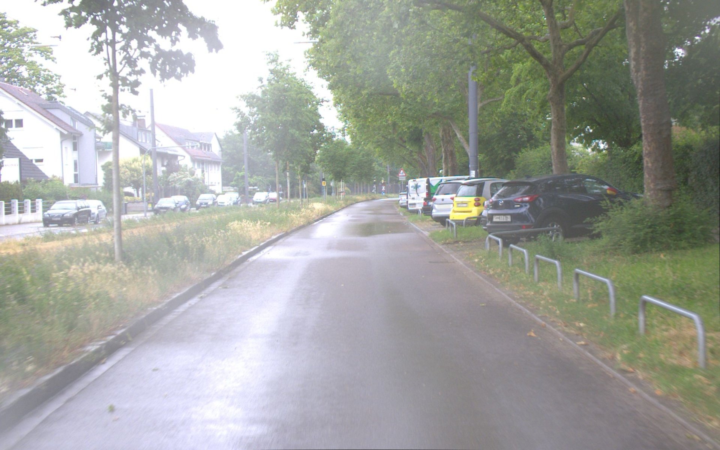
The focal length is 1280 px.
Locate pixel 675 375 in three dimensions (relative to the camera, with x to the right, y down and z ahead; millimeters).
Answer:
(2298, 1116, 9290)

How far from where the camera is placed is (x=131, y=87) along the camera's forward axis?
57.9ft

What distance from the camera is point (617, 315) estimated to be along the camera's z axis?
12812 mm

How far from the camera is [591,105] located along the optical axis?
141 ft

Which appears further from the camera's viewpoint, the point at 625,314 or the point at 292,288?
the point at 292,288

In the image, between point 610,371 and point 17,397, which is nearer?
point 17,397

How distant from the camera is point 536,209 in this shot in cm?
2683

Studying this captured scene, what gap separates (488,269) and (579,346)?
9.33 metres

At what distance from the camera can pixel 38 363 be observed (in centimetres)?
865

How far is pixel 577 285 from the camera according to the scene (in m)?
15.9

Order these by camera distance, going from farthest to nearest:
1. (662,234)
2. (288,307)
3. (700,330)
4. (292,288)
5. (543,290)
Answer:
(662,234) > (292,288) > (543,290) > (288,307) > (700,330)

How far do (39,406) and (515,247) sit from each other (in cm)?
1739

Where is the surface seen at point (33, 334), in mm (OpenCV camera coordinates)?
(-2539, 888, 10085)

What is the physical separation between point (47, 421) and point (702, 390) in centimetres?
438

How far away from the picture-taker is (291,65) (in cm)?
5043

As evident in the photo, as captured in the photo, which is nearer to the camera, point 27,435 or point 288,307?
point 27,435

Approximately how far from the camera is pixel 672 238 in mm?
22766

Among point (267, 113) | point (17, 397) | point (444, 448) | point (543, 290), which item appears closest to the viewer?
point (444, 448)

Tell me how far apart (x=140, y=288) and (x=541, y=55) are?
27.3 meters

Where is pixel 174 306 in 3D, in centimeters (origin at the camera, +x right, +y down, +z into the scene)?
(-214, 100, 1507)

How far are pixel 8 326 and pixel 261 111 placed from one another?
138ft

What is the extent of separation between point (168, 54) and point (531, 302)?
6415mm

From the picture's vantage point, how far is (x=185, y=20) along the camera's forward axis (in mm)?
18144
